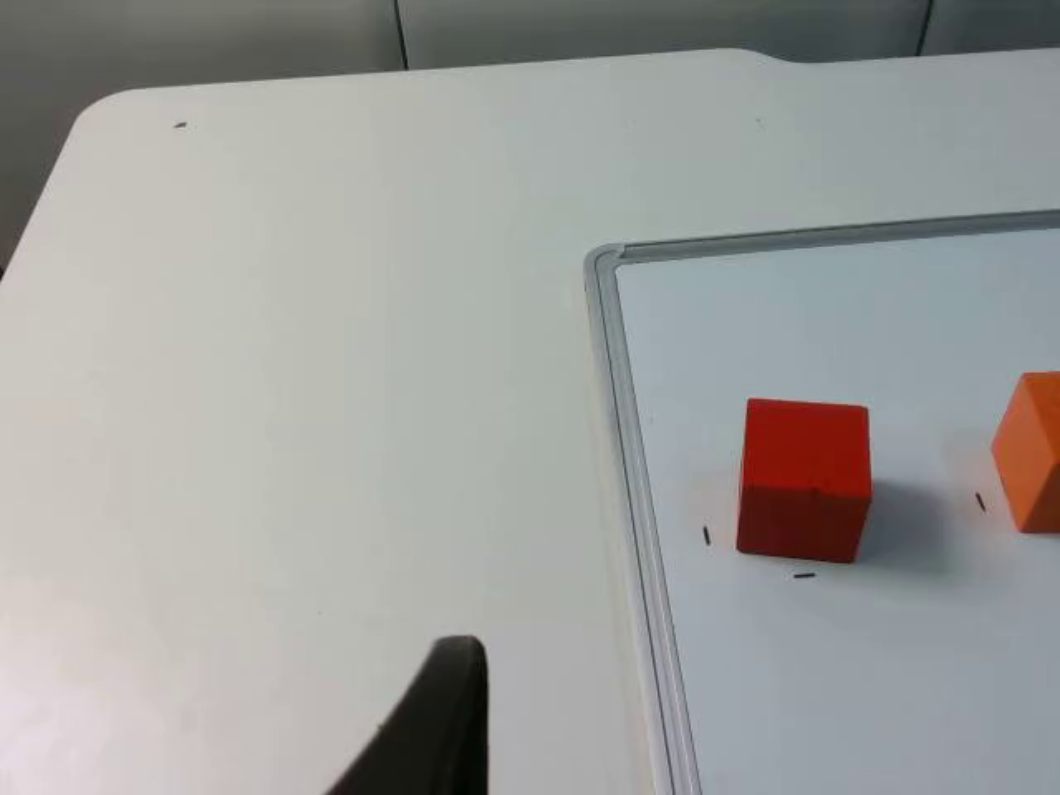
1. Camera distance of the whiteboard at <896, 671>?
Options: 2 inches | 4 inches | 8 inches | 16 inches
16 inches
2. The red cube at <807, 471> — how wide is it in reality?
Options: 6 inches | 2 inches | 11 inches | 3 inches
2 inches
